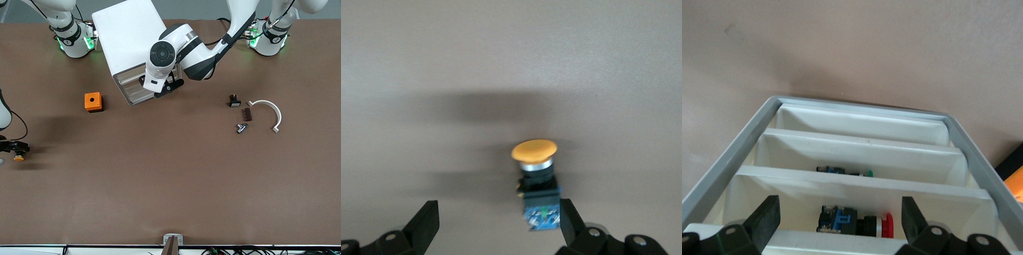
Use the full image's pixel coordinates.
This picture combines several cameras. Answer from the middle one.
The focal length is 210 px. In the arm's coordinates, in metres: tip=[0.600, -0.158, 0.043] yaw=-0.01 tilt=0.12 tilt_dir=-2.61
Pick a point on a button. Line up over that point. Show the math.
Button: at (536, 175)
Spot straight below the gripper: (506, 178)
Error right in the image: about 0.030 m
Error up in the image: about 0.013 m
Image right, in the arm's axes = (cos(yaw), sin(yaw)) = (cos(-0.01), sin(-0.01)) = (1.000, -0.010)
Image up, in the arm's axes = (-sin(yaw), cos(yaw)) = (0.010, 1.000)
Move = error right * image right + error up * image up = 0.030 * (1.000, -0.010) + 0.013 * (0.010, 1.000) = (0.030, 0.013) m
Target = tip + move = (0.600, -0.158) + (0.030, 0.013) = (0.630, -0.145) m
Distance to move = sqrt(0.030^2 + 0.013^2) = 0.033 m
Lined up before moving (within 0.02 m)? 0.033 >= 0.02, so no
